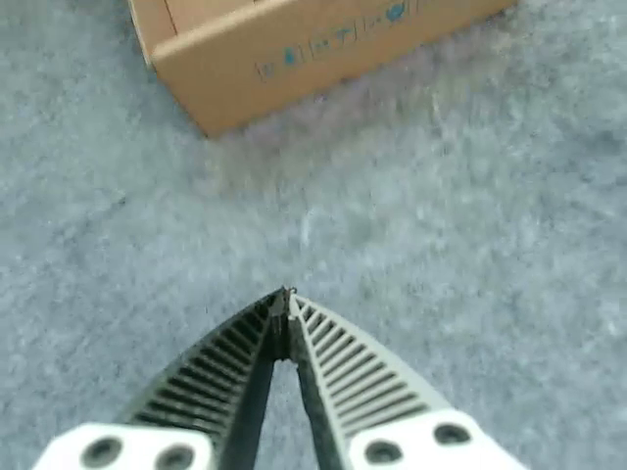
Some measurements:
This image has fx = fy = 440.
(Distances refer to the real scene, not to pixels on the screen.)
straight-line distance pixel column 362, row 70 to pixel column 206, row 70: 2.6 inches
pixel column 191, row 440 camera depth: 2.9 inches
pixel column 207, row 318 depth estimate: 6.7 inches
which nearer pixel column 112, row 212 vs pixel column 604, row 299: pixel column 604, row 299
